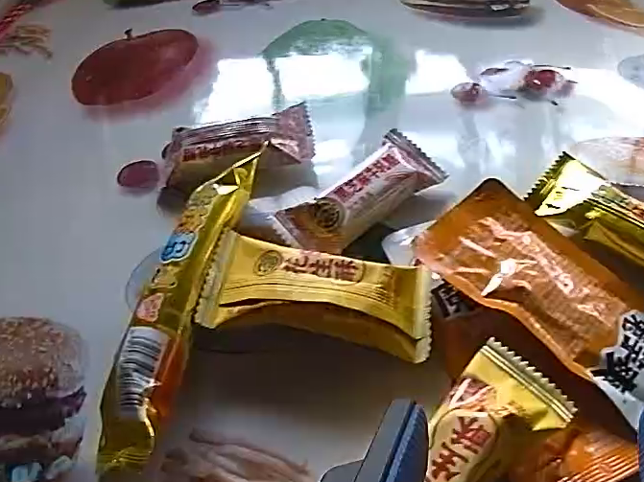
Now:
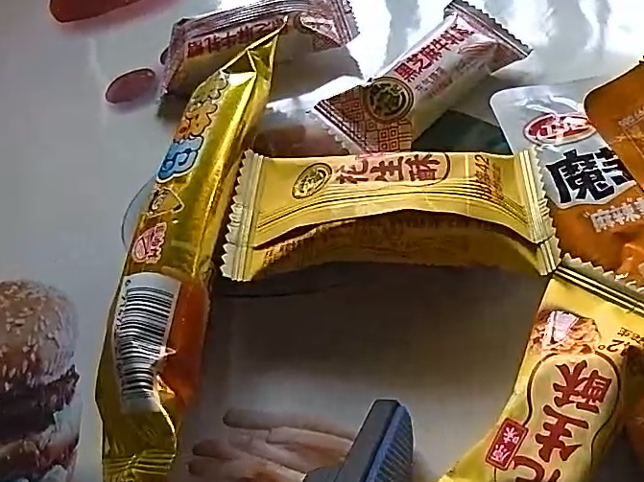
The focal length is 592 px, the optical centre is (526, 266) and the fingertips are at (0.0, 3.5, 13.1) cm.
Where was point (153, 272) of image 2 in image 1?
[150, 327]
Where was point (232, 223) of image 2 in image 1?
[207, 283]
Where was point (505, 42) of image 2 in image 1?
[425, 170]
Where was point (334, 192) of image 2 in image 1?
[281, 277]
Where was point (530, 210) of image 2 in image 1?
[417, 312]
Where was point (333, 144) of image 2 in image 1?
[285, 243]
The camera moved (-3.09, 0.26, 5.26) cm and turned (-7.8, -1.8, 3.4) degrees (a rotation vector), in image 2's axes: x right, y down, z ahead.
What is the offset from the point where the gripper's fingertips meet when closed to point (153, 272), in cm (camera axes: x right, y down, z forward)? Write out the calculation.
Same point in image 1: (150, 327)
Lens distortion: too large to triangulate
Depth by eye ≈ 11.1 cm
Right of the camera ≈ -8.2 cm
Down from the camera ≈ 0.1 cm
From the fingertips = (right, down, depth) − fingertips = (-8.2, 0.1, 11.1) − (0.0, 3.5, 13.1) = (-8.2, -3.4, -2.0) cm
Would closing now pinch that exact spot? no
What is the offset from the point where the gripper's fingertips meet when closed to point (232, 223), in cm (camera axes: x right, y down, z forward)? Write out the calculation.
Same point in image 1: (207, 283)
Lens distortion: too large to triangulate
Depth by eye ≈ 13.1 cm
Right of the camera ≈ -7.1 cm
Down from the camera ≈ -1.0 cm
From the fingertips = (right, down, depth) − fingertips = (-7.1, -1.0, 13.1) − (0.0, 3.5, 13.1) = (-7.1, -4.5, 0.0) cm
Would closing now pinch that exact spot? no
